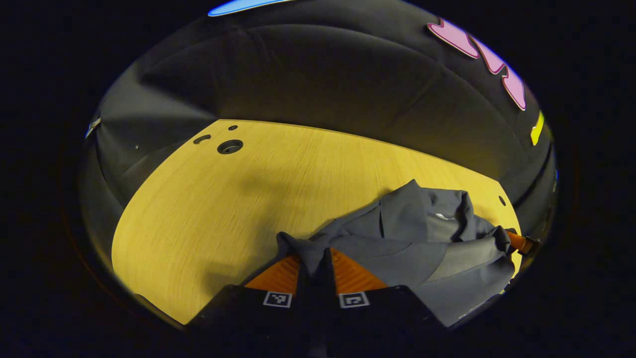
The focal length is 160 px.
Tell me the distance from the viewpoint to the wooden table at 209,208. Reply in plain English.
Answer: It's 6.5 inches away.
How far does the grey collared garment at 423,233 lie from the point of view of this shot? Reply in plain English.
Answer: Maybe 6.8 inches.
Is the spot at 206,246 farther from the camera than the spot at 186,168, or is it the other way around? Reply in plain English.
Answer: Farther: the spot at 186,168
